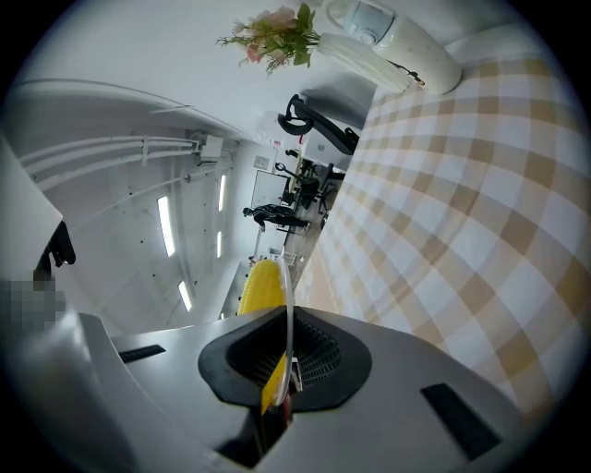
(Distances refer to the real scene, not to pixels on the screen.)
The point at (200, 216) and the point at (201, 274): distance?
1.44 m
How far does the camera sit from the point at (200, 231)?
2.60 m
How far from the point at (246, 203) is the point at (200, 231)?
1.18 m
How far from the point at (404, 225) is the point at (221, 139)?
2.86 m
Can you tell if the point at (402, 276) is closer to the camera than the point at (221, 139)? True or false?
True
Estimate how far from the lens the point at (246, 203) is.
3.11 m
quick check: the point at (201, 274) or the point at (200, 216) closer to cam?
The point at (200, 216)
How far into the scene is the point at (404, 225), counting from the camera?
0.17 m
